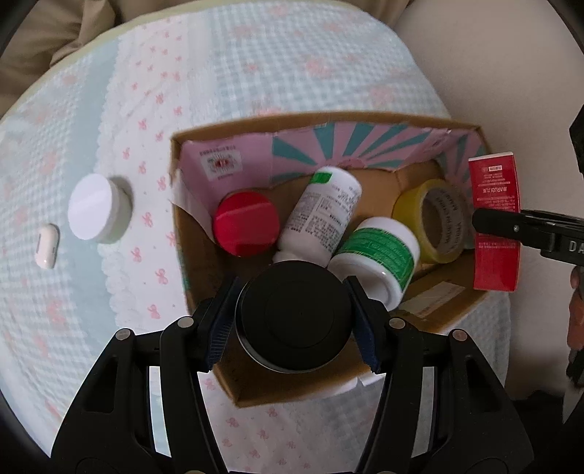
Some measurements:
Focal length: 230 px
Which one is farther, camera-wise: the point at <319, 340> or the point at <284, 59>?
1. the point at <319, 340> 2. the point at <284, 59>
2
Depth estimate for the point at <448, 114>, please.
1. 28.8 cm 2. 59.4 cm
1
Would you say the point at <340, 78> or the point at <239, 212> is farther from the camera?
1. the point at <340, 78> 2. the point at <239, 212>
1
